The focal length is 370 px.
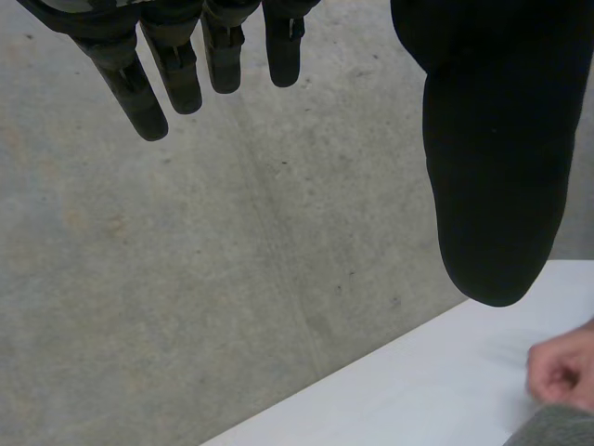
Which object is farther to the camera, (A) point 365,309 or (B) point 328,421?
(A) point 365,309

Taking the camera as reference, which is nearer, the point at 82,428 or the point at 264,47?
the point at 82,428

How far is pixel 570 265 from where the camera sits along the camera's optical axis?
33.27 inches

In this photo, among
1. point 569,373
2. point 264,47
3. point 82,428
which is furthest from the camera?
point 264,47

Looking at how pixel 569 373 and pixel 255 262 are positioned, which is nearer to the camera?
pixel 569 373

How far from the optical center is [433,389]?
592mm

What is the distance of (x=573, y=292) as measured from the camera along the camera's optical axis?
0.730 m

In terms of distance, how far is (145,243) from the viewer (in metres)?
0.628

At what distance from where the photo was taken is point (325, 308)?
73.0 centimetres

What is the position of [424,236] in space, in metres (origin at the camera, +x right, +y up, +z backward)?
(0.286, -0.023, -0.823)

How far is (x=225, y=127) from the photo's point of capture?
27.14 inches

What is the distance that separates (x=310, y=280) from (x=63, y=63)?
0.578 meters

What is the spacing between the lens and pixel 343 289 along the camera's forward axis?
2.449ft

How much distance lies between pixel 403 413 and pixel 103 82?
0.739 meters

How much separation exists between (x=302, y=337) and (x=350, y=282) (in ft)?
0.486

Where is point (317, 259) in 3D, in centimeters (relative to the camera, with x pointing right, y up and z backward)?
(4.0, -6.7, -73.2)

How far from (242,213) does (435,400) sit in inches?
17.86

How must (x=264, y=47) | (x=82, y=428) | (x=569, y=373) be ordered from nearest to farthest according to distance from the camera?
(x=569, y=373), (x=82, y=428), (x=264, y=47)

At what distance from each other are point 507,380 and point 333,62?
675 mm

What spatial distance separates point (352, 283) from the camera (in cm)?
75.4

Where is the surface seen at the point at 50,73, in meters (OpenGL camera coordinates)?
(-0.411, 0.253, -0.600)

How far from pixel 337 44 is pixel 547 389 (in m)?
0.717

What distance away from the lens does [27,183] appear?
578mm
